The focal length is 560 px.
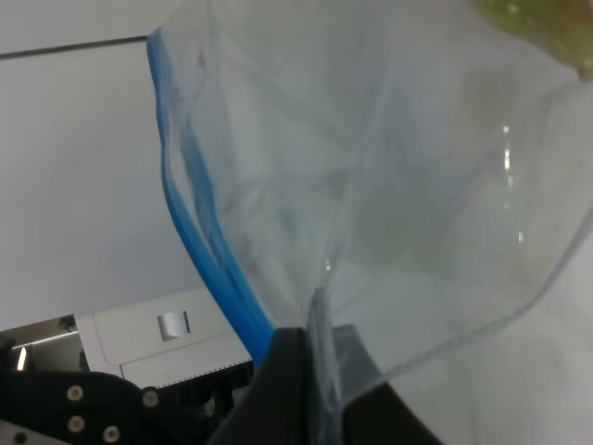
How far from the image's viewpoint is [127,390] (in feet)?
0.34

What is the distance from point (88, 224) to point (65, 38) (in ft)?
0.91

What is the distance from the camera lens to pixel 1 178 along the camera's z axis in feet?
2.61

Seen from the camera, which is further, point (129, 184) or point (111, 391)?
point (129, 184)

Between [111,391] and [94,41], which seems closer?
[111,391]

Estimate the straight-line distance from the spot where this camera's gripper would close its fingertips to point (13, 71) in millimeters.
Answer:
743

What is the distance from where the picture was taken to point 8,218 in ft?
2.72

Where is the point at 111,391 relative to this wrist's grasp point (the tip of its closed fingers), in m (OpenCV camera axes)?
(-0.034, -0.001, -0.023)

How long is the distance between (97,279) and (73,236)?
91 millimetres

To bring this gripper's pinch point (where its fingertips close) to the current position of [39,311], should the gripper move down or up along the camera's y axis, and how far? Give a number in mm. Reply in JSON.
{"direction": "down", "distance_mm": 114}

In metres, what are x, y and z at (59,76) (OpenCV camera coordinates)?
(-0.311, -0.192, 0.742)

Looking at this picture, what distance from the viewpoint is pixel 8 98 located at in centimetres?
74.2

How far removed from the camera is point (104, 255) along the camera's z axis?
902mm

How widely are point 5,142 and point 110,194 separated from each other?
154 mm

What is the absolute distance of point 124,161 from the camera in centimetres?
82.2

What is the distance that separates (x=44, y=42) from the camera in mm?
715

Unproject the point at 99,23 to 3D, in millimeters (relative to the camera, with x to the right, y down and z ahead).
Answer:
(-250, -252, 718)

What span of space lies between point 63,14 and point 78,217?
294 millimetres

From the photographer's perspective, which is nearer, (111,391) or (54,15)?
(111,391)

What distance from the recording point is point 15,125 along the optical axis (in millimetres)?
761

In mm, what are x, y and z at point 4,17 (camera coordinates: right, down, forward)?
(-355, -249, 687)

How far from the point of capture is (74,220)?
33.66 inches

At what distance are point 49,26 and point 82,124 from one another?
13.2cm

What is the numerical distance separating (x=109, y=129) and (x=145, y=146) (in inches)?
2.08
